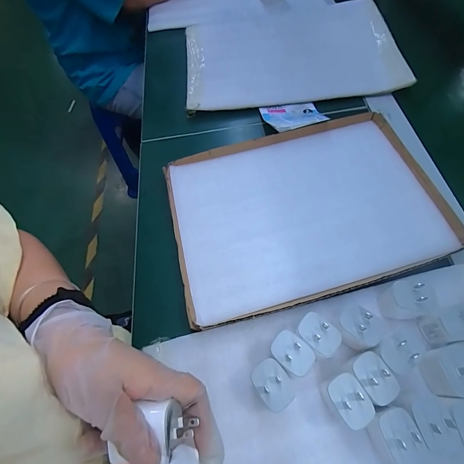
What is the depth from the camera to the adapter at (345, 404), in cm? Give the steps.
Edge pixels: (333, 378), (366, 427)
Real size across the line of sight ≈ 5.4 cm
Size in the image = sqrt((366 - 333)^2 + (427 - 378)^2) = 59 px
Focal length ≈ 290 px
Depth = focal length * real size / size in the image = 290 * 5.4 / 59 = 26.5 cm
